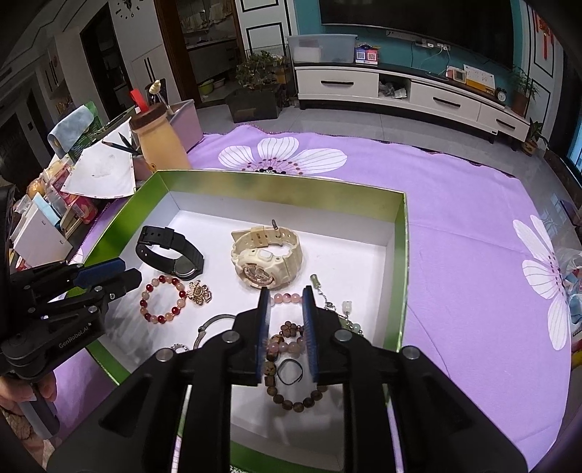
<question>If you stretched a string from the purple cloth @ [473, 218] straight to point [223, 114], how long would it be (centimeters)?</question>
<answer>Around 213.0 centimeters</answer>
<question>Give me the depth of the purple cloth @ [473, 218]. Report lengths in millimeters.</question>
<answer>Around 222 millimeters</answer>
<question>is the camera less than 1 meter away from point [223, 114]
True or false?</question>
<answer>False</answer>
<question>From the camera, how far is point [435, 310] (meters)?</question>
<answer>Around 0.166 meters</answer>
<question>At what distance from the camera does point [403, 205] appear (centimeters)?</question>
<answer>Around 15.2 centimeters</answer>
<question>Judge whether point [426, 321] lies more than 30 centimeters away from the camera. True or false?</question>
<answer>False</answer>
